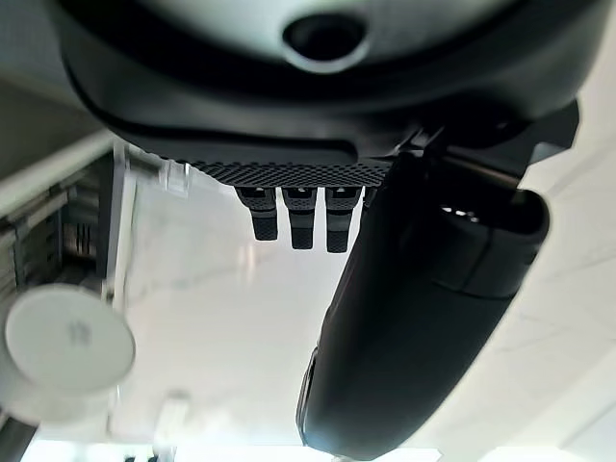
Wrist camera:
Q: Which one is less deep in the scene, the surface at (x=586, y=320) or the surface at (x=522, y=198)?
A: The surface at (x=522, y=198).
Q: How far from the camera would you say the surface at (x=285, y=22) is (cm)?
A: 4.6 cm.
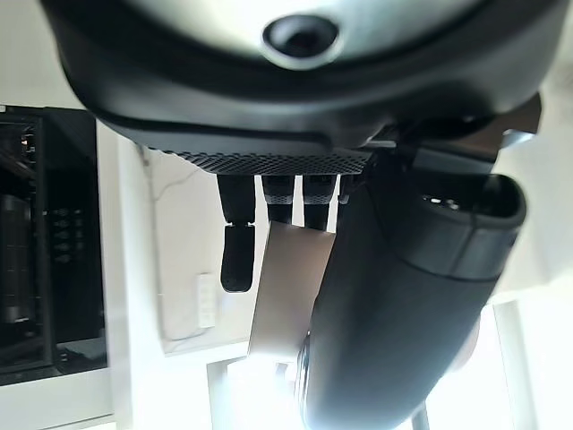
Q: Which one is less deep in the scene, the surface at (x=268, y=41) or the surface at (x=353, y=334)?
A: The surface at (x=268, y=41).
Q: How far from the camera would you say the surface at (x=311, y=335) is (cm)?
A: 9.5 cm.
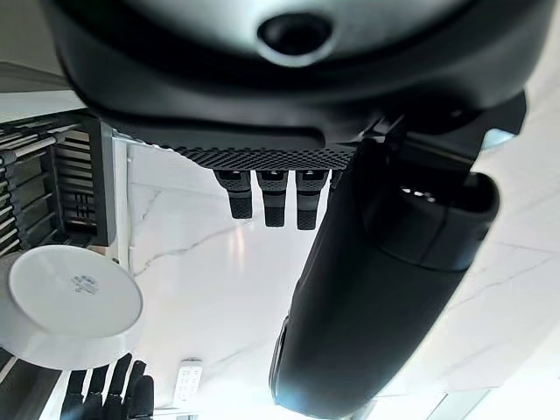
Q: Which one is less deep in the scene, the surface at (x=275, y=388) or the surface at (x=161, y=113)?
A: The surface at (x=161, y=113).
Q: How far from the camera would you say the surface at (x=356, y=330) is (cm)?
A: 7.3 cm.
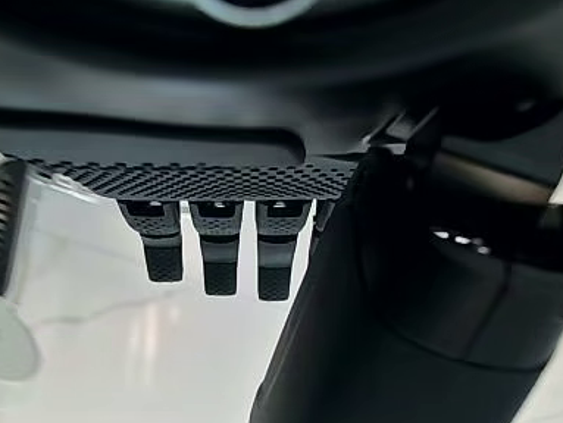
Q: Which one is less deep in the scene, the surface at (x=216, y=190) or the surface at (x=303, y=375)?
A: The surface at (x=303, y=375).
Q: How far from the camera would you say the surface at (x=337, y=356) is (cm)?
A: 6.6 cm.
